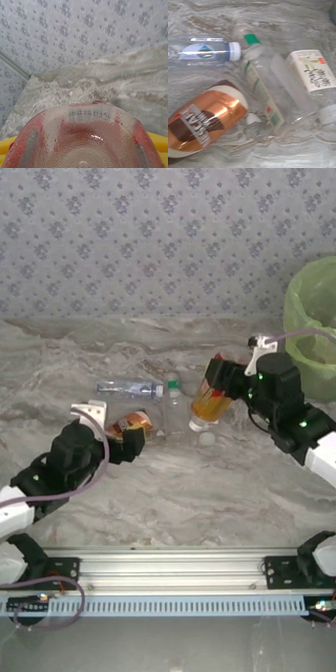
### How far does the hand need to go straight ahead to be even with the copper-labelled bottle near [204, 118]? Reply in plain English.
The approach-axis offset between the TCP and the copper-labelled bottle near [204, 118] is 98mm.

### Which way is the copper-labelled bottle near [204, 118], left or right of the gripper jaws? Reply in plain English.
Relative to my fingers, the copper-labelled bottle near [204, 118] is on my left.

